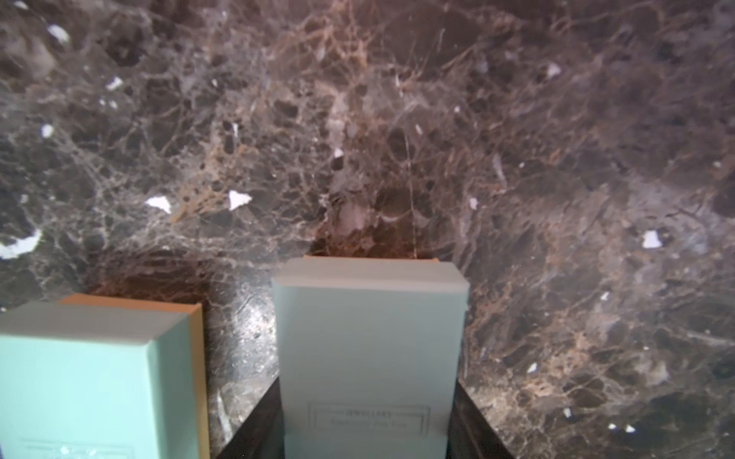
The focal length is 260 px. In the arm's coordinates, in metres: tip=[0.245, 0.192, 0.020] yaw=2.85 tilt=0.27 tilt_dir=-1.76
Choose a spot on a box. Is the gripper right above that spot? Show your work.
Box: pixel (373, 389)
Going straight down, the gripper lands at: (365, 382)
Gap right in the picture ~ 0.003 m
Gap up in the picture ~ 0.014 m, ignoring height (the point only appears below the landing spot because of the viewpoint)
Picture right, in the arm's axes = (cos(yaw), sin(yaw)) = (cos(2.85), sin(2.85)) = (-0.958, 0.287)
Picture up, in the arm's axes = (-sin(yaw), cos(yaw)) = (-0.287, -0.958)
Move = gap right * picture right + gap up * picture up = 0.003 * (-0.958, 0.287) + 0.014 * (-0.287, -0.958) = (-0.007, -0.013) m
Goal = tip + move = (0.245, 0.192) + (-0.007, -0.013) = (0.238, 0.179) m
Distance to move = sqrt((-0.007)**2 + (-0.013)**2) = 0.015 m
Lined up (within 0.02 m)? 0.015 < 0.02, so yes
